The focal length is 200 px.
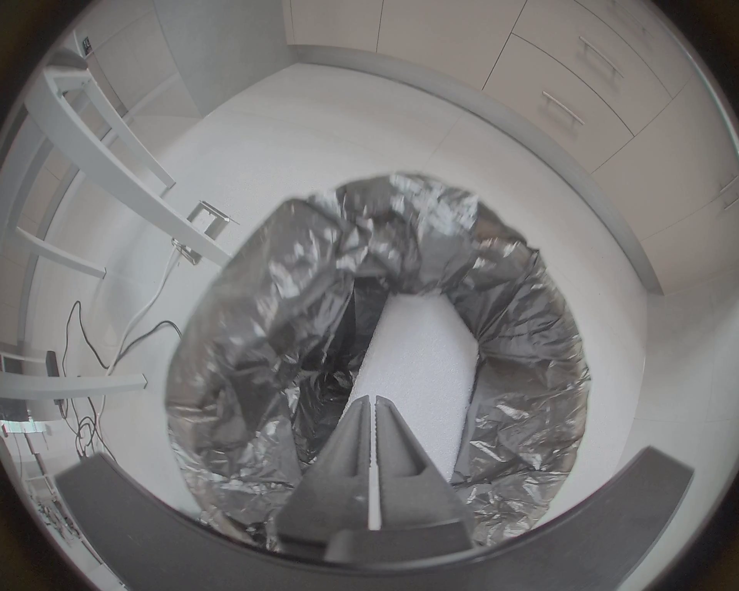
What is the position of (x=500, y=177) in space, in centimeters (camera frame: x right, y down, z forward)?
(36.2, -32.7, 43.6)

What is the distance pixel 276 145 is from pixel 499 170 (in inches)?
23.72

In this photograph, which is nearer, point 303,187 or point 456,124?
point 303,187

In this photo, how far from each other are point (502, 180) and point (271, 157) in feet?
1.96

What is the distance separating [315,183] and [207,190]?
270 millimetres

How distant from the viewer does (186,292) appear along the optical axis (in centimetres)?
30.1

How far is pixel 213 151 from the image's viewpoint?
1.253 feet

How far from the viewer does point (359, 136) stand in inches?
16.53

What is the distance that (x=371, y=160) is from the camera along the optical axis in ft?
1.32

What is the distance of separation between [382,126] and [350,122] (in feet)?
0.29

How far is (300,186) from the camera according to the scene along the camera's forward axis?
372mm

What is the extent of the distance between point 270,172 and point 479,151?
570 mm

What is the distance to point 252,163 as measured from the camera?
0.38 metres

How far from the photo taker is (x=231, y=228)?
340 mm

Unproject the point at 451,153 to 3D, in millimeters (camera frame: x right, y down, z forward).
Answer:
(220, -379, 435)

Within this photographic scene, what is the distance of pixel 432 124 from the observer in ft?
1.51

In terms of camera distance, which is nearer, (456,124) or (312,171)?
(312,171)

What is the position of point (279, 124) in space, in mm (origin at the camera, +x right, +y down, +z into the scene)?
(-245, -475, 415)

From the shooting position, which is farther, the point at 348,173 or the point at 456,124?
the point at 456,124

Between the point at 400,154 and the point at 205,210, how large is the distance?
1.538 ft

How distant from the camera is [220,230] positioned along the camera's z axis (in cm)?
33.7
